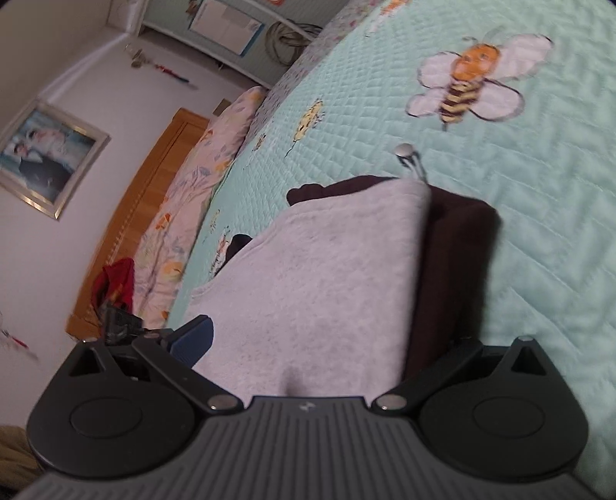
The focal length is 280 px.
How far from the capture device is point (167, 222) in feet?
3.999

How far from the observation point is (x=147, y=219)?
153.7cm

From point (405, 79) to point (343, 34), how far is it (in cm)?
62.6

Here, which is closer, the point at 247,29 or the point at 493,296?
the point at 493,296

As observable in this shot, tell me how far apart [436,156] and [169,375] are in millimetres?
186

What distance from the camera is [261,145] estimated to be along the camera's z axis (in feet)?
2.517

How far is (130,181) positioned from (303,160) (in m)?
1.756

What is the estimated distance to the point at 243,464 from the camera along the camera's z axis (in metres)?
0.037

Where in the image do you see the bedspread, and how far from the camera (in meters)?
(539,230), 0.093 meters

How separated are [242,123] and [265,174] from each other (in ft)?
3.540

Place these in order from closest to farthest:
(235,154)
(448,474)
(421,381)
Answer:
(448,474)
(421,381)
(235,154)

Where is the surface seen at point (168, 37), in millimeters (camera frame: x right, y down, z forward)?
(-1369, -2078, 1977)

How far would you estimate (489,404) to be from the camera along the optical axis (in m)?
0.046

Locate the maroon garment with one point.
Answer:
(454, 262)

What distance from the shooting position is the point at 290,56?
6.812ft

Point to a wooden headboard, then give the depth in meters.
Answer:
(153, 184), 1.612 meters

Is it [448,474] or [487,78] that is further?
[487,78]

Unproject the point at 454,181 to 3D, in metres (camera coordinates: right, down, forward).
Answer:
(0.085, -0.040, 0.148)

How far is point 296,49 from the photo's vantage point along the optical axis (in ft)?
6.568

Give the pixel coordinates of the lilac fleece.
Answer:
(327,277)

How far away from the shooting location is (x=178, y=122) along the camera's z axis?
5.894ft
